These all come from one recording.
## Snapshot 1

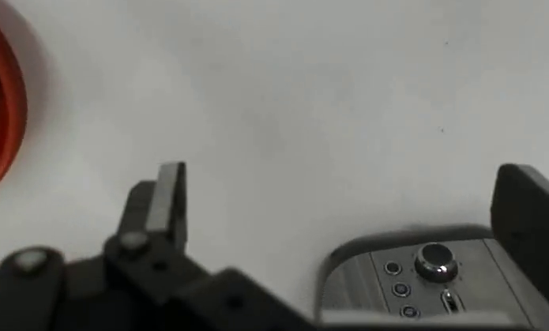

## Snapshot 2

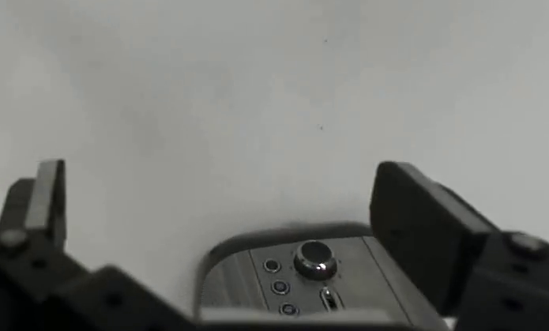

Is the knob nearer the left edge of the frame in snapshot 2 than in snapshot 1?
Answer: yes
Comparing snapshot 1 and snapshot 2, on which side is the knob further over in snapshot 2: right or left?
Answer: left
